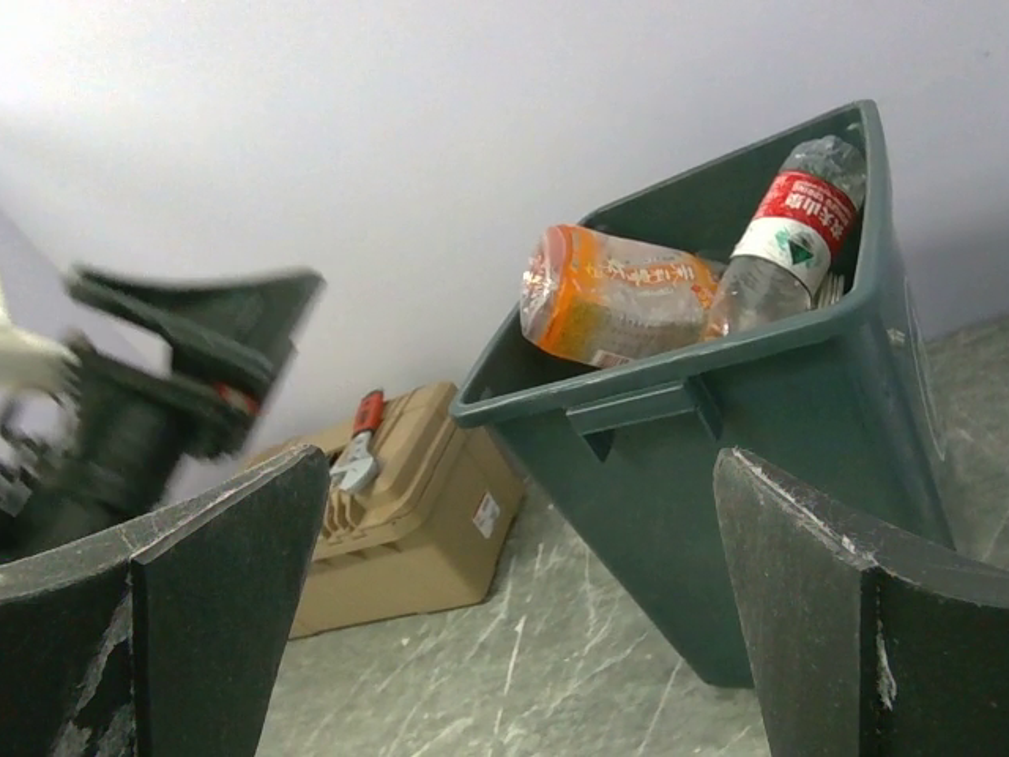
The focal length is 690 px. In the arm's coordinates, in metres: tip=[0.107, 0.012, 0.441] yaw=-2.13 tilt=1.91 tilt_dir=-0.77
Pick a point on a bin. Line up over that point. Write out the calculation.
Bin: pixel (765, 426)
Spot straight below the gripper: below the picture
Gap right in the picture ≈ 0.052 m
Gap up in the picture ≈ 0.189 m
Picture right, in the arm's axes = (cos(yaw), sin(yaw)) = (cos(-2.13), sin(-2.13)) = (-0.531, -0.848)
Picture up, in the arm's axes = (-sin(yaw), cos(yaw)) = (0.848, -0.531)
Move = gap right × picture right + gap up × picture up = 0.052 × (-0.531, -0.848) + 0.189 × (0.848, -0.531) = (0.133, -0.144) m
New position = tip + move = (0.107, 0.012) + (0.133, -0.144) = (0.240, -0.132) m
Distance to move = √(0.133² + (-0.144)²) = 0.196 m
Lined up already (within 0.02 m)? 0.196 ≥ 0.02, so no
